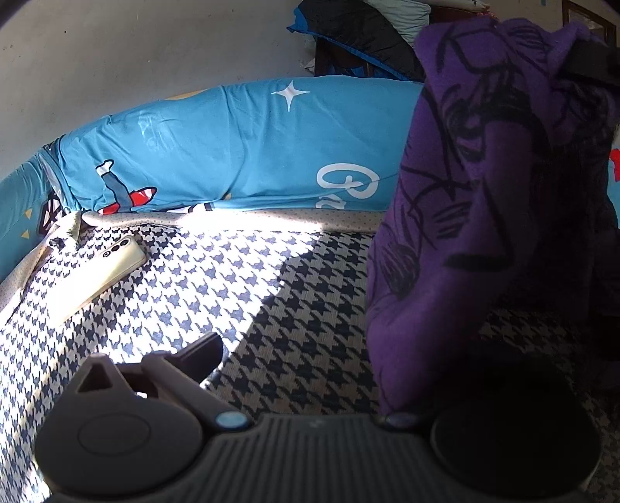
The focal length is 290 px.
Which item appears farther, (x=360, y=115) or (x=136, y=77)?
(x=136, y=77)

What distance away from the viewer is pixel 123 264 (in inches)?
12.08

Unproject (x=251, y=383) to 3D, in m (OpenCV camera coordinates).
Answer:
(-0.051, 0.094, 0.214)

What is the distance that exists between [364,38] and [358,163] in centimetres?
90.5

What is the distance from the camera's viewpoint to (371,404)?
0.196 m

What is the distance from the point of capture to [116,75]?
51.6 centimetres

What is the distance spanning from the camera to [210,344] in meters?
0.125

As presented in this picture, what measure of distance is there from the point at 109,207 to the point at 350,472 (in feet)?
1.768

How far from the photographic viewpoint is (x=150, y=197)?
391mm

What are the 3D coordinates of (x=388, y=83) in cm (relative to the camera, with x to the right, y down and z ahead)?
(8.9, -22.7, 29.8)

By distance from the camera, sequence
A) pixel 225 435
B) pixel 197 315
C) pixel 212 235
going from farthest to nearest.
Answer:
1. pixel 212 235
2. pixel 197 315
3. pixel 225 435

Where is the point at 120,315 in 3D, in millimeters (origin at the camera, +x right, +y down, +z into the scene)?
(-214, 54, 261)

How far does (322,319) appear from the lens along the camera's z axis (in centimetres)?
25.5

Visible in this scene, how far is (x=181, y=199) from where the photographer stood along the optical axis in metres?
0.385

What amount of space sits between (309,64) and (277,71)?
225 millimetres

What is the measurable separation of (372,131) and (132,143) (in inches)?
14.04

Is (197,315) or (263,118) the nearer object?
(197,315)

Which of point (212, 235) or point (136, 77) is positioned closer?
point (212, 235)

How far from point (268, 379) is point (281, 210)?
211mm

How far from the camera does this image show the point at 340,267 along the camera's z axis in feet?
0.982

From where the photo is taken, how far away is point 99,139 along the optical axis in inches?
13.81

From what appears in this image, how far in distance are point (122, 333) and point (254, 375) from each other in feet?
0.504

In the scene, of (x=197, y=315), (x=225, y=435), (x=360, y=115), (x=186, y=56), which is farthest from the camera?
(x=186, y=56)
